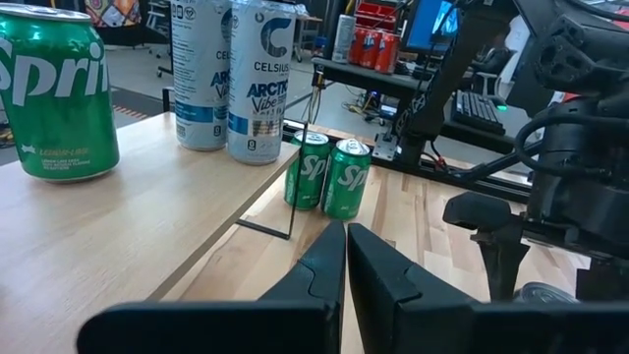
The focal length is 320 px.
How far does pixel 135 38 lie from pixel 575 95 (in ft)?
18.743

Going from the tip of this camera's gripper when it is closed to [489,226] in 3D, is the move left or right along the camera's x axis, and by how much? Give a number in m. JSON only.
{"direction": "right", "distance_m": 0.133}

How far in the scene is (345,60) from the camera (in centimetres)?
113.1

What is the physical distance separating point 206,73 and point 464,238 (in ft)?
1.561

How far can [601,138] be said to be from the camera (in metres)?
0.253

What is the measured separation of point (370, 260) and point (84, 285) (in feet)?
0.572

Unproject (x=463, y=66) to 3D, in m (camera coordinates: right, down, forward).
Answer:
(0.261, -0.203, 0.565)

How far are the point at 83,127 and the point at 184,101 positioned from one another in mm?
99

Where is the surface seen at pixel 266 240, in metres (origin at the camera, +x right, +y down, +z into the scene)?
(-0.072, 0.087, 0.456)

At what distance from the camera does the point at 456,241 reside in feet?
1.741

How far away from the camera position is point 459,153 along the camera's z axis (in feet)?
3.359

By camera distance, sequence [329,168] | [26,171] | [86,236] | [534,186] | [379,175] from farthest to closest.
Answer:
[379,175]
[329,168]
[534,186]
[26,171]
[86,236]

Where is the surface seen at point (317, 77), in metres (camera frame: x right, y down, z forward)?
(0.002, -0.390, 1.209)

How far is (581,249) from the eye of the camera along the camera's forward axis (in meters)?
0.261

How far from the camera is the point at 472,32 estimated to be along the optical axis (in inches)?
20.20

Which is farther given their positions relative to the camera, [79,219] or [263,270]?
[263,270]

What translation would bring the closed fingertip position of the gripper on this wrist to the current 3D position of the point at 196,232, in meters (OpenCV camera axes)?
(-0.096, 0.018, 0.116)

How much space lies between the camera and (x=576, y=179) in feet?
0.832

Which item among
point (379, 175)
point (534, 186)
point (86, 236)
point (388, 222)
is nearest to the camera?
point (86, 236)

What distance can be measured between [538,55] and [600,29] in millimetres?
48

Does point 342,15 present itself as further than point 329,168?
Yes

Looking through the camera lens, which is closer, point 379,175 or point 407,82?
point 379,175

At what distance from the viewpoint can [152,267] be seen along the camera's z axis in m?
0.191

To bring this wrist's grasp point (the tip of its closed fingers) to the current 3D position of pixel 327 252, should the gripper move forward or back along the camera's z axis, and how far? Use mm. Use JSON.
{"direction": "back", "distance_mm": 30}

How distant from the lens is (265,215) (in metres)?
0.506

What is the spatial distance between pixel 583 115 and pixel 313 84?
107.8cm

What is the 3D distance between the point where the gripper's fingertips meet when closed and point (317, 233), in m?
0.384
